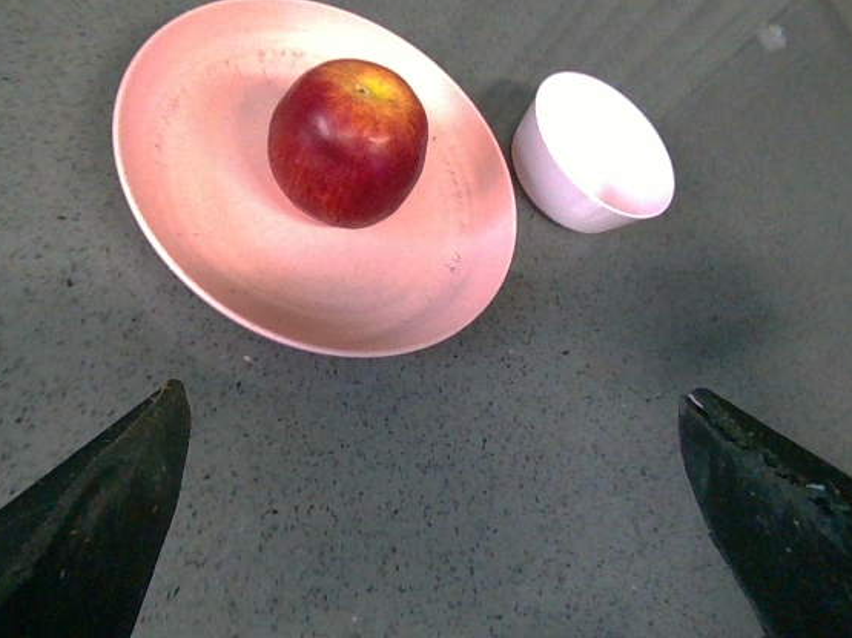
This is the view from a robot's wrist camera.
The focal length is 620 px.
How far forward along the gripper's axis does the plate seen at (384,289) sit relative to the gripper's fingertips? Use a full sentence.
The remaining forward travel before the fingers are even with the plate seen at (384,289) is 19.9 centimetres.
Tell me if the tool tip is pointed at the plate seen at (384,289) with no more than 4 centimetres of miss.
No
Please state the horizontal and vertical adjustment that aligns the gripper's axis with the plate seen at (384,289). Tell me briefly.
It's 0.4 centimetres to the left and 9.6 centimetres down.
